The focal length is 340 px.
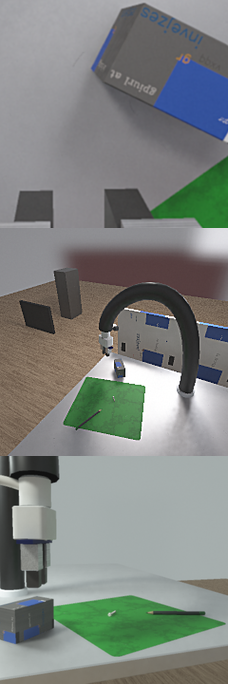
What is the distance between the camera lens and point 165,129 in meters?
0.257

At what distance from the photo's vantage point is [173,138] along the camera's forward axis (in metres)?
0.260

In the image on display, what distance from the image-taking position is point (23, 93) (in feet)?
0.764

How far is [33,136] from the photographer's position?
24.2 centimetres

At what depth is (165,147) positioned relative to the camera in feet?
0.856

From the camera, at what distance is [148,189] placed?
26.7 centimetres

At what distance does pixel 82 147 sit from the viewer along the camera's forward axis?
25.0 cm

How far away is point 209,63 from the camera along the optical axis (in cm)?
18.5

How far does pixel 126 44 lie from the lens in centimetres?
17.5
